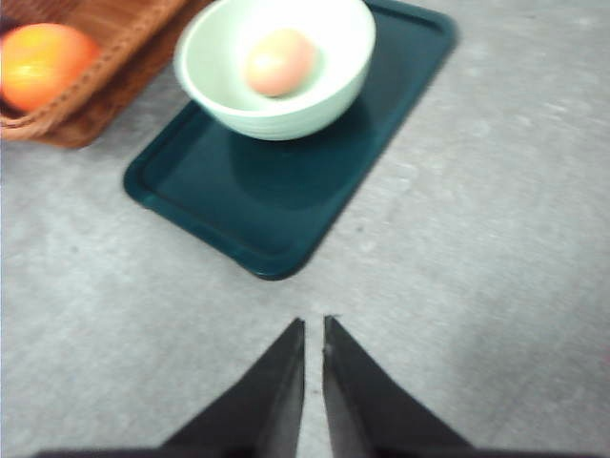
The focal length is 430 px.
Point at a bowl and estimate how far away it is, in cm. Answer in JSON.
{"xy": [216, 42], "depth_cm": 31.8}
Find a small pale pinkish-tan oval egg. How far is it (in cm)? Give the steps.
Pixel: (280, 61)
Edges: (253, 89), (305, 37)
Size in pixels = sqrt((305 - 253)^2 + (89 - 37)^2) = 74 px
Actual size ≈ 5.5 cm
Depth = focal length * actual size / size in pixels = 430 * 5.5 / 74 = 32.0 cm
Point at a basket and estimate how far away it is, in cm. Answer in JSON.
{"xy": [136, 32], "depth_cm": 31.2}
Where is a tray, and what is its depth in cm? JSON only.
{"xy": [259, 199], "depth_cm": 30.5}
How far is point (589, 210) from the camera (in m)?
0.272
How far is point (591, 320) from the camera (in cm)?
24.1
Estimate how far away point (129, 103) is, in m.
0.372
